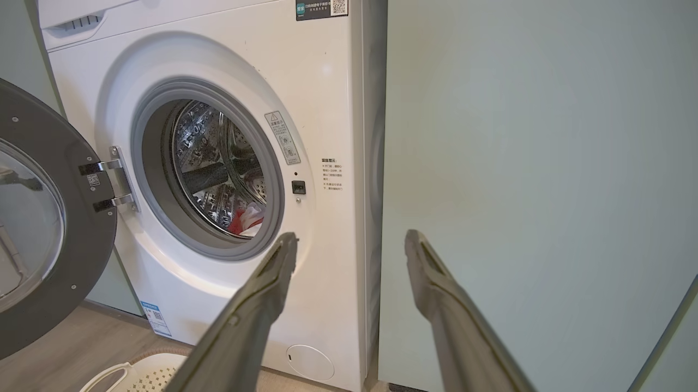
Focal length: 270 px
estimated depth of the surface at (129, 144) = 499 mm
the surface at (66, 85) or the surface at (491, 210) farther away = The surface at (66, 85)
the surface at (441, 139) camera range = 335 mm
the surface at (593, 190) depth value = 313 mm
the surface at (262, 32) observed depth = 339 mm
